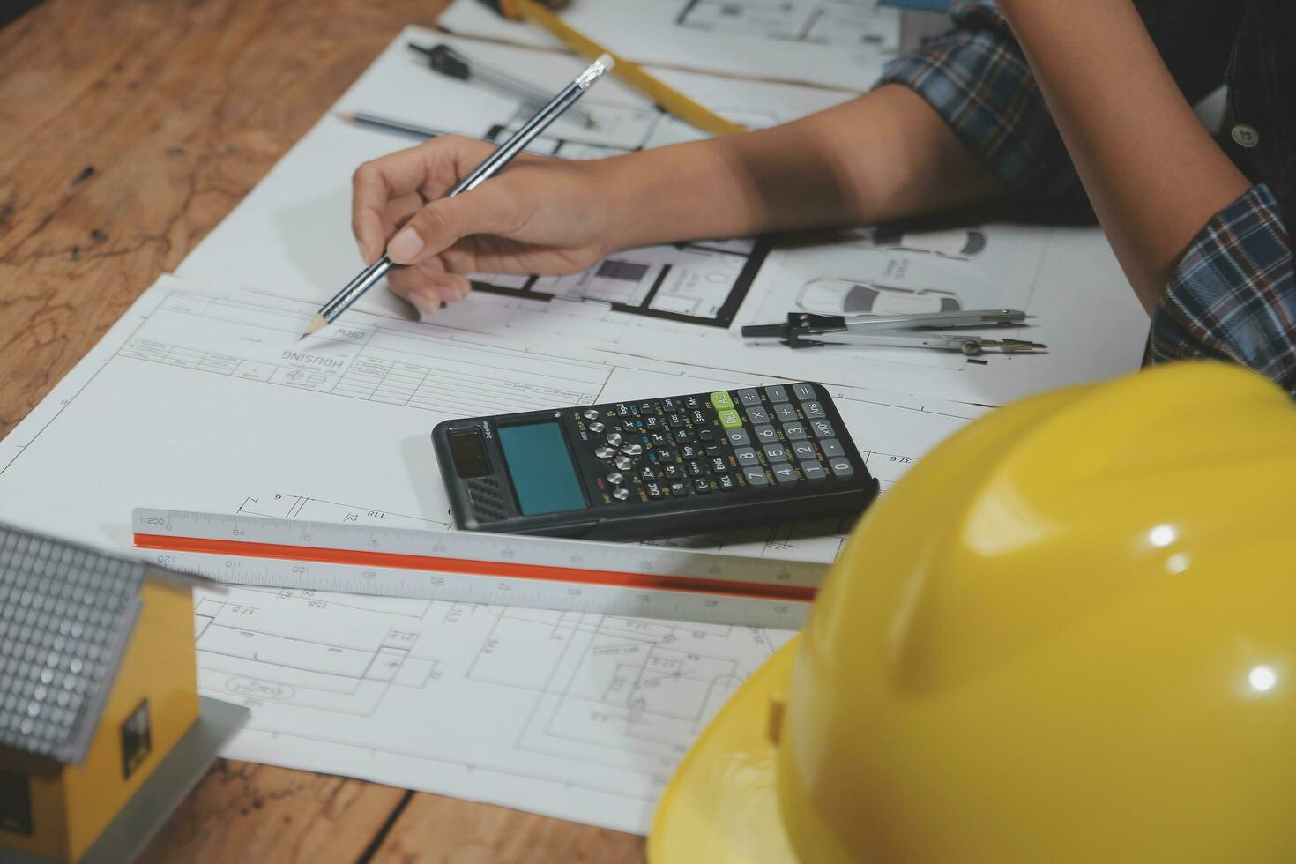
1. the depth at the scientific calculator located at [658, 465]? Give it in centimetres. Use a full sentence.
The scientific calculator located at [658, 465] appears at a camera distance of 70.4 centimetres.
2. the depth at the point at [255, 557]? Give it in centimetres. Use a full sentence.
The point at [255, 557] appears at a camera distance of 68.2 centimetres.
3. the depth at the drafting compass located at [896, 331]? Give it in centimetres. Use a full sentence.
The drafting compass located at [896, 331] appears at a camera distance of 80.1 centimetres.
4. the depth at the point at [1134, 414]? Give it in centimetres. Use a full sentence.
The point at [1134, 414] appears at a camera distance of 55.6 centimetres.
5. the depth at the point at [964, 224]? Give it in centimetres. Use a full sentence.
The point at [964, 224] appears at a camera distance of 88.0 centimetres.
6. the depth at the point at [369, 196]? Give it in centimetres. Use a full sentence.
The point at [369, 196] appears at a camera distance of 81.0 centimetres.
